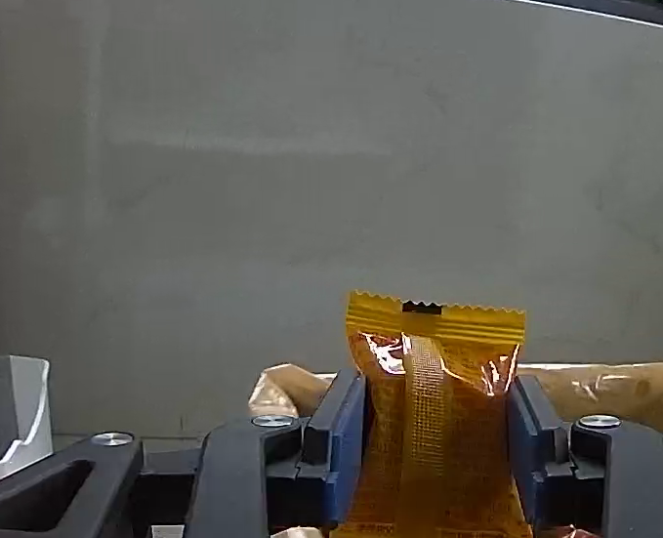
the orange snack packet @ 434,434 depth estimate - 13.5 centimetres
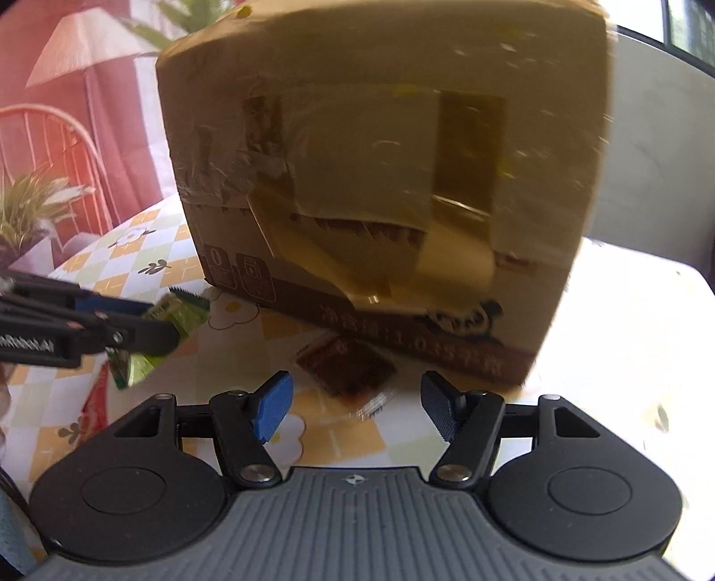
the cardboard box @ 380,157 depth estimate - 15.1 centimetres
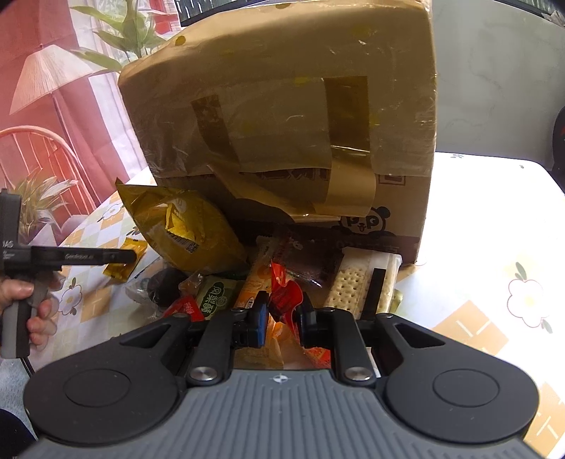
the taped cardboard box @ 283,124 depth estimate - 18.0 centimetres
